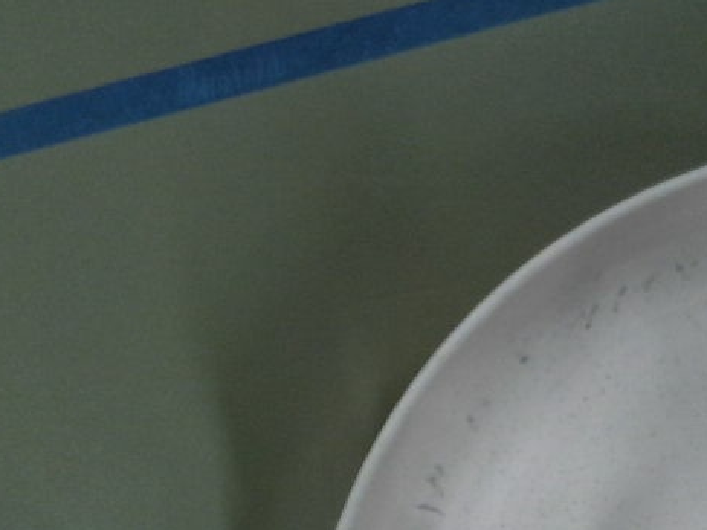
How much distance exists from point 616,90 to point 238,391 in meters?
0.113

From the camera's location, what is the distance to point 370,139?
6.56 inches

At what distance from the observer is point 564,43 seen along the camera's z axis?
171mm

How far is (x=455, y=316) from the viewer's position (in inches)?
6.64

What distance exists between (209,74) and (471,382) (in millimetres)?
90

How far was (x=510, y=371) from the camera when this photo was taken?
0.154 metres

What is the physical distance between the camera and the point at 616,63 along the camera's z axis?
0.172m

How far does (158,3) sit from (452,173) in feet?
0.253

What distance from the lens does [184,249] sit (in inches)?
6.40

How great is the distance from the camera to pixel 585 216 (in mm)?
172

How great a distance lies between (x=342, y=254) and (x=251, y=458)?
53 mm

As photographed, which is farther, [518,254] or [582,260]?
[518,254]

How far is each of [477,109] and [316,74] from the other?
38 millimetres

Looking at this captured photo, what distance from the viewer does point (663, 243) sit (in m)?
0.153

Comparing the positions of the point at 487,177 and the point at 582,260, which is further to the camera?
the point at 487,177

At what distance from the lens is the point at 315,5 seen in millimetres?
165

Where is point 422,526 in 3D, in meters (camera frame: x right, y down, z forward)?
(0.015, 0.058, 0.155)

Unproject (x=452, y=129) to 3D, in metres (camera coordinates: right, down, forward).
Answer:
(0.023, -0.031, 0.168)

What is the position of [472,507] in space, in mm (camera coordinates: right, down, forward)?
(27, 55, 158)
